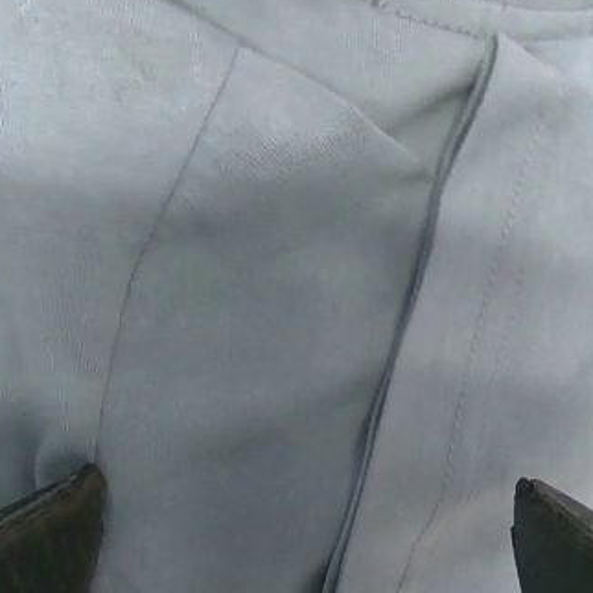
Given the gripper's current pointing direction, how far ahead of the fingertips is the cloth at [328, 249] in meters?
0.059 metres

how much do we shift the wrist sideways to center the fingers on the cloth at [328, 249]
Measure in meters.
0.004 metres right

